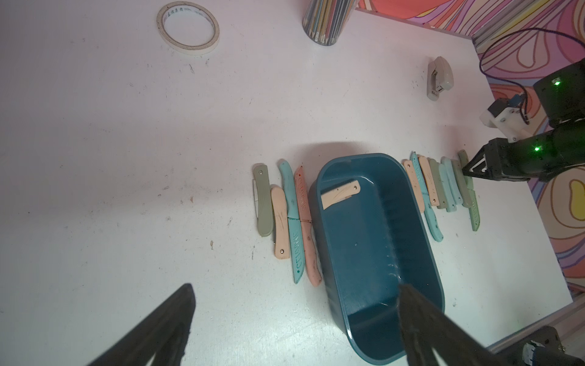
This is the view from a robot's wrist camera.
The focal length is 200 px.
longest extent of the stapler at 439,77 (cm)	8.7
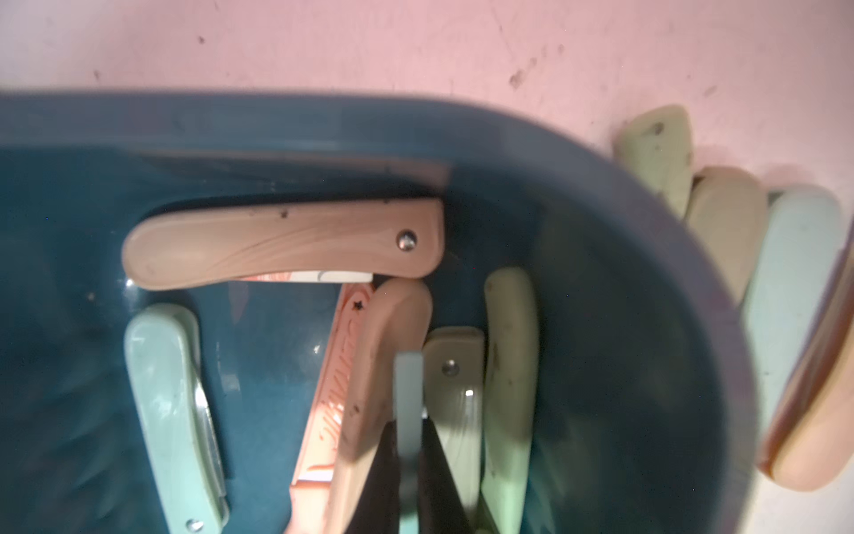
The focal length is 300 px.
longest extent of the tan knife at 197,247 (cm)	9.9
